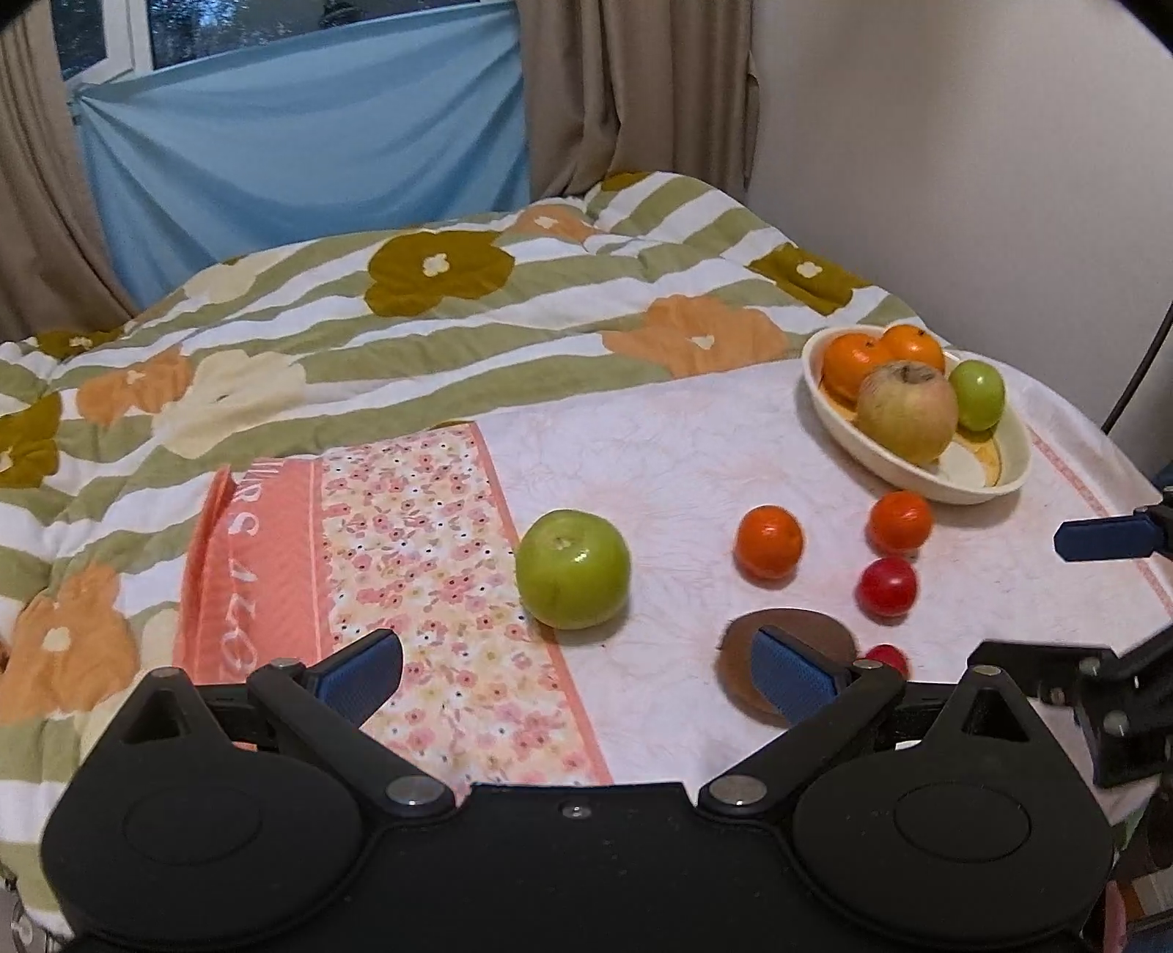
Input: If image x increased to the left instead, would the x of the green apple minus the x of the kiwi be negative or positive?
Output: positive
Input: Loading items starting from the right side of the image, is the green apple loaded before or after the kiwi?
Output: after
